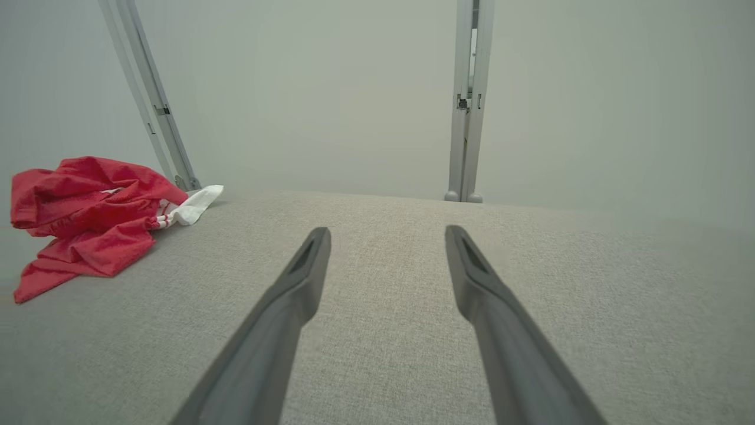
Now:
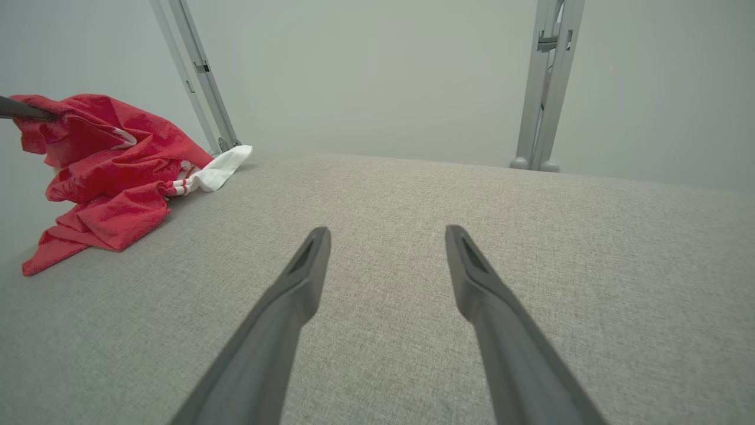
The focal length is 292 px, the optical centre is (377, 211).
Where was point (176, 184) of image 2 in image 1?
[159, 219]
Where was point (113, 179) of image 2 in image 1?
[103, 217]
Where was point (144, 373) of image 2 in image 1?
[157, 360]
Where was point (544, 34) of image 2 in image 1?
[460, 96]
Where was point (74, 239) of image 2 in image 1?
[62, 269]
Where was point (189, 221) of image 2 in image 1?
[173, 249]
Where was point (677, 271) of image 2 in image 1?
[529, 263]
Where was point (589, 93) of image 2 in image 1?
[496, 141]
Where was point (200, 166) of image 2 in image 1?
[177, 203]
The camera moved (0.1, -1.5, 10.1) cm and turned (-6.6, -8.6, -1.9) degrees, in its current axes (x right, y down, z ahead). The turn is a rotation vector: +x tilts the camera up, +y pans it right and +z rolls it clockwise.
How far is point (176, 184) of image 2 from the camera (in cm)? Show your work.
In image 1: (159, 219)
Lens distortion: small
Corrected for the turn = (159, 219) rotated by (6.6, 8.6, 1.9) degrees = (220, 180)
Parallax in x = 220 - 176 = 44 px
Pixels from centre = 220 - 377 = -157 px
Depth = (focal length · move right - pixels from centre · move ahead) / parallax = (292 · 0.1 - (-157) · 10.1) / 44 = (29.2 - (-1585.7)) / 44 = 1614.9 / 44 = 36.7 cm
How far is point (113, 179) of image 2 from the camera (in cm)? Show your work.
In image 1: (103, 217)
Lens distortion: too large to triangulate
Depth by eye ≈ 33.4 cm
